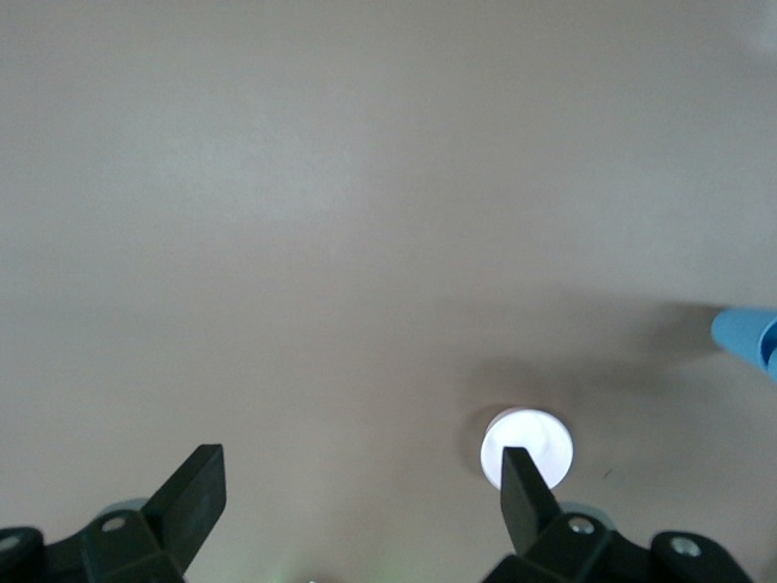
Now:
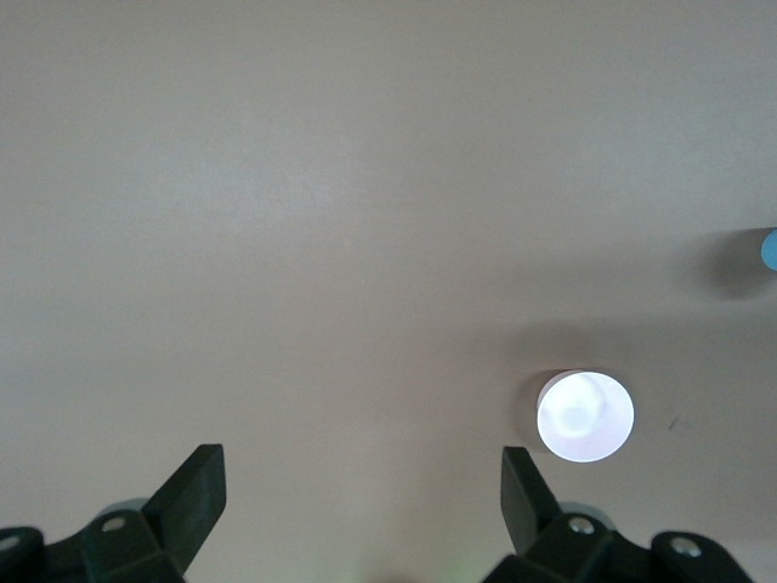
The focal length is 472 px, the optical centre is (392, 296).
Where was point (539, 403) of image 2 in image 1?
[486, 433]
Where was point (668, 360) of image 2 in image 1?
[612, 412]
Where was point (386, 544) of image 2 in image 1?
[321, 543]
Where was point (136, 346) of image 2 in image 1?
[114, 314]
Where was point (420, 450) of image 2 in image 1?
[368, 458]
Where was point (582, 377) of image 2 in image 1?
[531, 415]
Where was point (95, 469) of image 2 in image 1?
[51, 425]
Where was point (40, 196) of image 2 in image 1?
[47, 154]
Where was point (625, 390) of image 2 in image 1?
[568, 434]
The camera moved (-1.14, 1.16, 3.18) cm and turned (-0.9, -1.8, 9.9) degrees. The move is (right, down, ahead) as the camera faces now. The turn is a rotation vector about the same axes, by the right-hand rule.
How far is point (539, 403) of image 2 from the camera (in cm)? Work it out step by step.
Match in image 1: (486, 433)
Lens distortion: small
With the camera's turn undone = (486, 433) rotated by (0.9, 1.8, -9.9) degrees = (523, 407)
Parallax in x = 523 - 539 = -16 px
Pixels from centre = 523 - 392 = 131 px
Depth = (focal length · move right - pixels from centre · move ahead) / parallax = (472 · (-1.14) - 131 · 3.18) / (-16) = (-538.08 - 416.58) / (-16) = -954.66 / (-16) = 59.7 cm
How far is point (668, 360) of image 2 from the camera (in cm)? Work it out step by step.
Match in image 1: (612, 412)
Lens distortion: small
With the camera's turn undone = (612, 412) rotated by (0.9, 1.8, -9.9) degrees = (646, 365)
Parallax in x = 646 - 668 = -22 px
Pixels from centre = 646 - 392 = 254 px
Depth = (focal length · move right - pixels from centre · move ahead) / parallax = (472 · (-1.14) - 254 · 3.18) / (-22) = (-538.08 - 807.72) / (-22) = -1345.8 / (-22) = 61.2 cm
